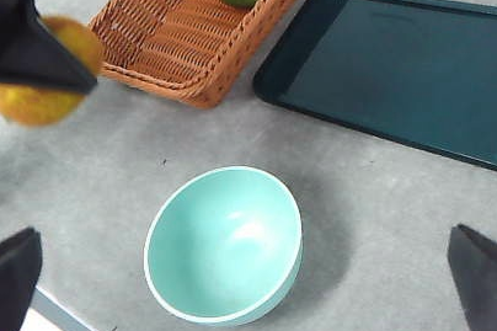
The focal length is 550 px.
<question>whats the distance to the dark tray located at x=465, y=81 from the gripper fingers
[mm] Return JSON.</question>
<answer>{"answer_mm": 402}</answer>
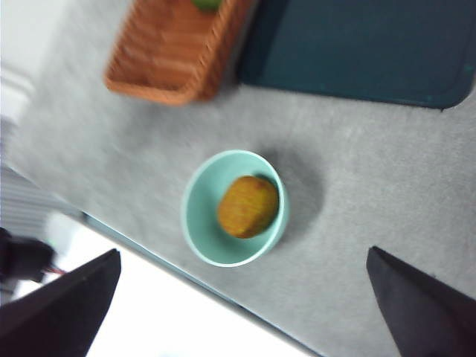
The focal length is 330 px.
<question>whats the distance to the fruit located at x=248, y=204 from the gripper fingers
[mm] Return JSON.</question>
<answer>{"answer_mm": 221}</answer>
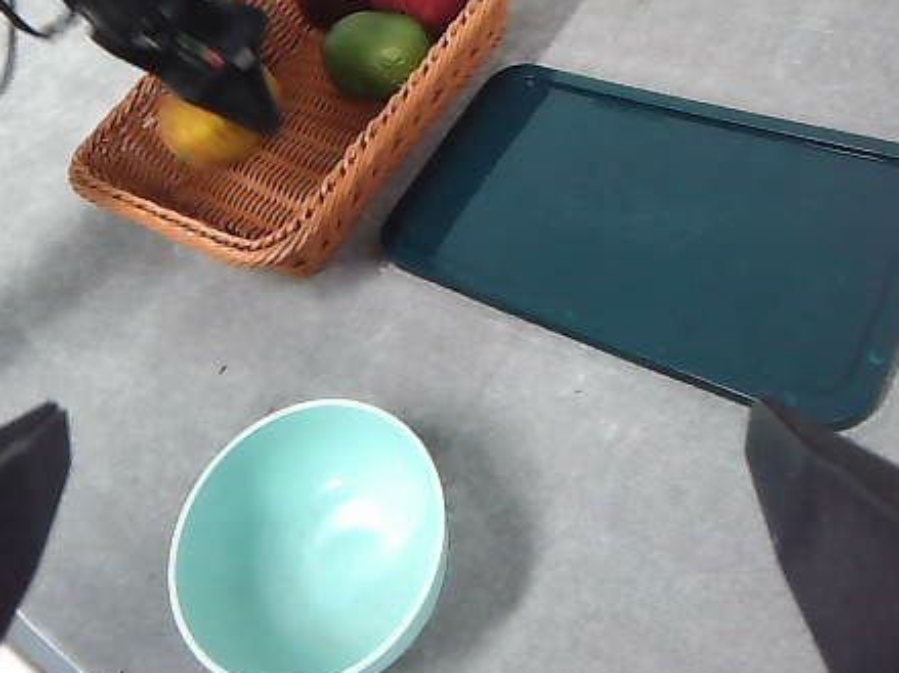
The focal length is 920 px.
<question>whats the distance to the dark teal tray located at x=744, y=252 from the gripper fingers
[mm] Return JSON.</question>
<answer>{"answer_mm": 376}</answer>
